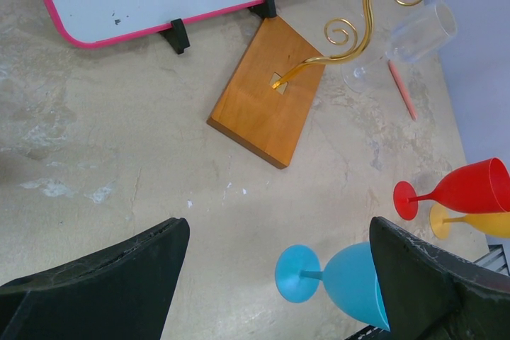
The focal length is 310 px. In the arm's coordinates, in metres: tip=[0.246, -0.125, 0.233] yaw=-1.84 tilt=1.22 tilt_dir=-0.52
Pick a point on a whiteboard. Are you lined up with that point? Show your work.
Whiteboard: pixel (95, 23)
Where the gripper would land if lowered vertically: (167, 248)
Offset right in the image ≈ -0.104 m
Offset up in the image ≈ 0.203 m
Image right, in the arm's axes = (cos(yaw), sin(yaw)) = (cos(-1.84), sin(-1.84)) = (-0.266, -0.964)
Image up, in the arm's axes = (-sin(yaw), cos(yaw)) = (0.964, -0.266)
Move = offset right × image right + offset up × image up = -0.104 × (-0.266, -0.964) + 0.203 × (0.964, -0.266) = (0.223, 0.046) m
Goal = tip + move = (0.246, -0.125) + (0.223, 0.046) = (0.469, -0.079) m
Distance to move = √(0.223² + 0.046²) = 0.228 m
Lined up (within 0.02 m)? 0.228 ≥ 0.02, so no
